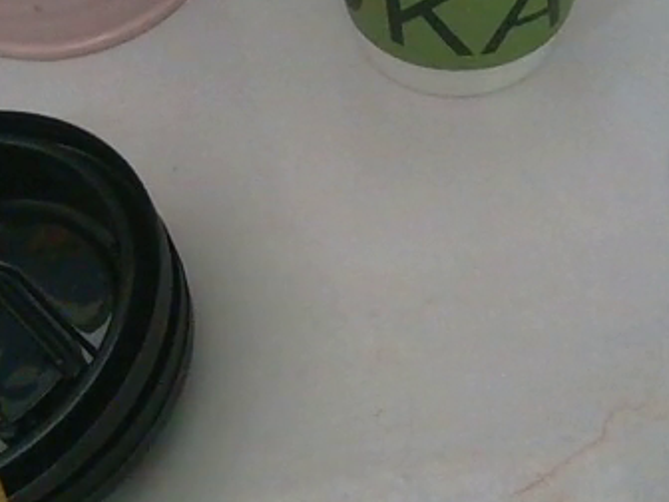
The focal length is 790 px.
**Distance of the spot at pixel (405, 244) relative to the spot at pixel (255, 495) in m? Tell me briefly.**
Roughly 0.070 m.

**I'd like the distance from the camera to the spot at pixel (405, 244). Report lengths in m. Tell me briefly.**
Maybe 0.198 m.

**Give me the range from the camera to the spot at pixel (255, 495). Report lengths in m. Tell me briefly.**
Somewhere near 0.171 m.

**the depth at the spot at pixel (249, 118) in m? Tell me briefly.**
0.224 m from the camera.

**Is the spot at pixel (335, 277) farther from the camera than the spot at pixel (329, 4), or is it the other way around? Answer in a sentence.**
The spot at pixel (329, 4) is the more distant one.

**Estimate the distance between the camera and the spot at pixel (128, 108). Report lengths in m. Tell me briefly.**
0.230 m or so.

